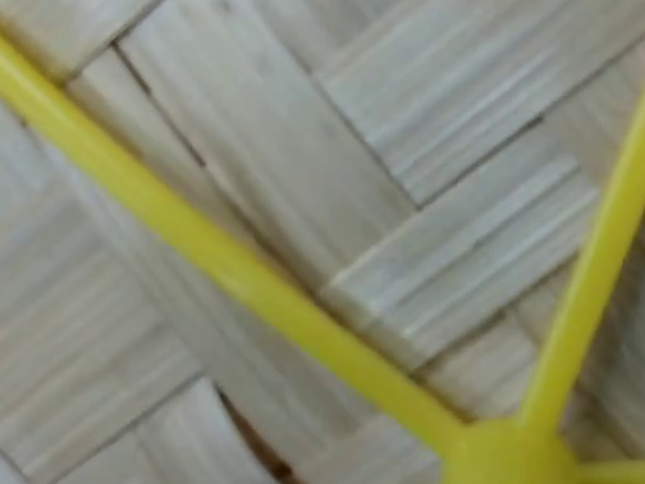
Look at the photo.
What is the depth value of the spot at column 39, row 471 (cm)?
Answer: About 13.6 cm
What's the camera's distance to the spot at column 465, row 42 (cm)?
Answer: About 11.4 cm
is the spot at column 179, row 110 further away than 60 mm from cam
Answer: Yes
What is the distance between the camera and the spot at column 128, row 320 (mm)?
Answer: About 129 mm
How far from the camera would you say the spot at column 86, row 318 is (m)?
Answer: About 0.130 m
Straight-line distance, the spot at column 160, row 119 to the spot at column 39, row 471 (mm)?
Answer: About 44 mm
